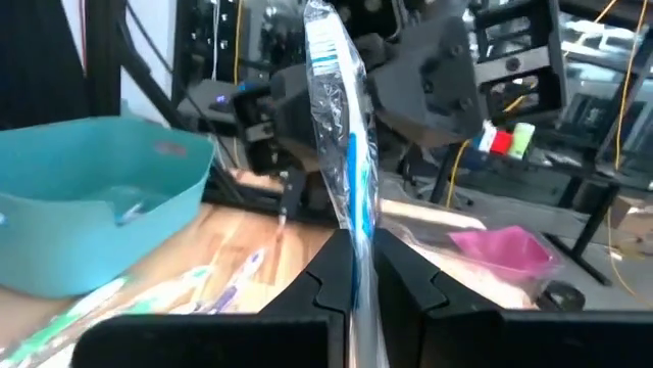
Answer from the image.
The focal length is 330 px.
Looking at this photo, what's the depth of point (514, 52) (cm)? 16.4
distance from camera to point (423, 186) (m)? 3.228
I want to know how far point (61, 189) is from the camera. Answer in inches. 17.9
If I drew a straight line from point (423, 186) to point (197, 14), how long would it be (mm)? 2847
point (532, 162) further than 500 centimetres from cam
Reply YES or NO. NO
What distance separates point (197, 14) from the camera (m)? 3.308
